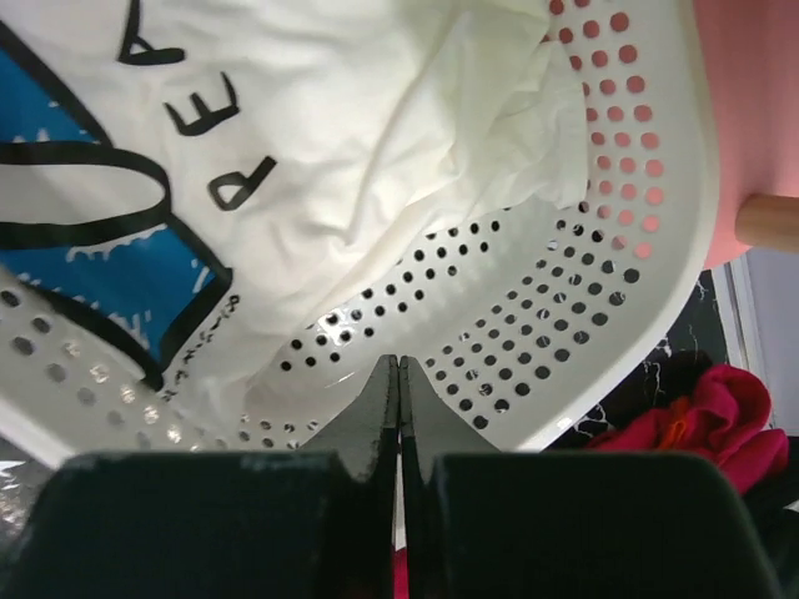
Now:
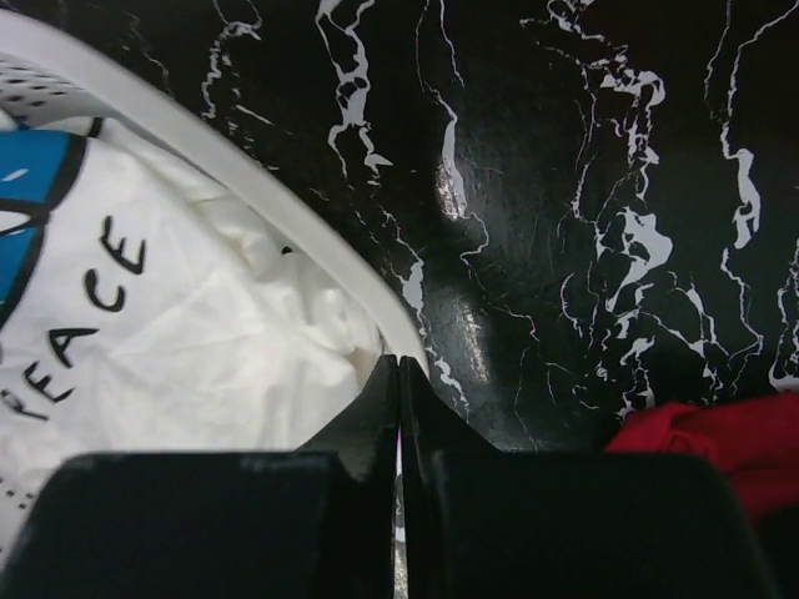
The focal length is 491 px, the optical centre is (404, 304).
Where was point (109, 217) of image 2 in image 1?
out of view
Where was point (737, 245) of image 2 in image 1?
hidden
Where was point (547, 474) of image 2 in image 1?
on the gripper
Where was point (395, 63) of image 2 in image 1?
out of view
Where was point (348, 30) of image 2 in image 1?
out of view
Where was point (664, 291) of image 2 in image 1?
hidden
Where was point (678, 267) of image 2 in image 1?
hidden
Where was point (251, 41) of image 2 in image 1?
out of view
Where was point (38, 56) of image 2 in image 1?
out of view
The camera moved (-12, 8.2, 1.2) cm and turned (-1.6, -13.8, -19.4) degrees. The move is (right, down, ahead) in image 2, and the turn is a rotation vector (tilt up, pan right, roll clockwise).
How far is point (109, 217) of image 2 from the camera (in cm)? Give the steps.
Same point in image 1: out of view, so can't triangulate
Depth ≈ 22.9 cm
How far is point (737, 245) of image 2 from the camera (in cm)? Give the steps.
Same point in image 1: hidden, so can't triangulate
Depth ≈ 25.9 cm
